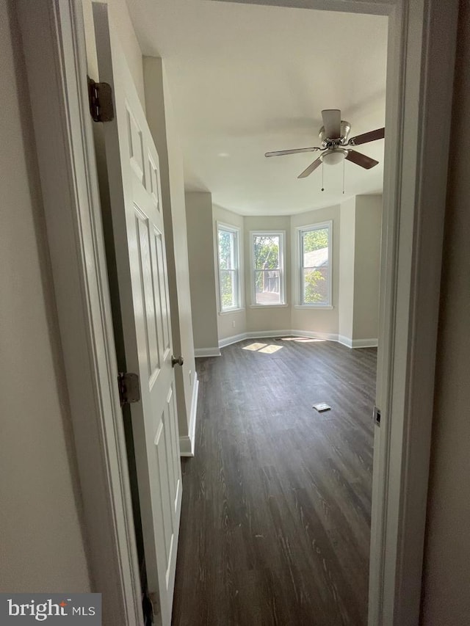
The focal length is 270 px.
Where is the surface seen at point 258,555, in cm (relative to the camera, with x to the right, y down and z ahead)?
(12, 124, 137)

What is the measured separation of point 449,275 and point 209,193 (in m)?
4.14

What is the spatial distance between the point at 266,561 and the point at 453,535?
3.14 feet

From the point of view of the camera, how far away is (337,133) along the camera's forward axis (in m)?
2.21

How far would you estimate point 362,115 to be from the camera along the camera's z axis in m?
2.34

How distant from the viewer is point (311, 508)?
163 cm

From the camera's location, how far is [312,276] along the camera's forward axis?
226 inches

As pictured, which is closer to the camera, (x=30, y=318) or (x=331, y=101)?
(x=30, y=318)

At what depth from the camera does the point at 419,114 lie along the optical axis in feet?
2.27

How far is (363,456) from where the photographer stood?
2078 millimetres

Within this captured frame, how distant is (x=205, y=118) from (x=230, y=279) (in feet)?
11.3

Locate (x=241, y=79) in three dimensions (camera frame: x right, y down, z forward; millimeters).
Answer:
(48, -1605, 1839)

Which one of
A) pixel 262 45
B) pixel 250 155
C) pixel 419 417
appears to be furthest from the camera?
pixel 250 155

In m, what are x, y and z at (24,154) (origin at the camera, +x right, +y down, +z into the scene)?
(-0.42, -0.32, 0.54)

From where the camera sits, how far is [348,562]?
4.34 ft

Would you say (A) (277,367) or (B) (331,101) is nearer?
(B) (331,101)

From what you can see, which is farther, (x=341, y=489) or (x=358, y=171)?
(x=358, y=171)

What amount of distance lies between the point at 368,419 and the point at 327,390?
73 centimetres

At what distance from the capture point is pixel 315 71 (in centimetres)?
180

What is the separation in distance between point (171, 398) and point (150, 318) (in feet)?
1.81

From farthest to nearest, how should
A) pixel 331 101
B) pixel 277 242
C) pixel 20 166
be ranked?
pixel 277 242 > pixel 331 101 > pixel 20 166

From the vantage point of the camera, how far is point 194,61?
169 centimetres

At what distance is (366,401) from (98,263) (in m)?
3.14
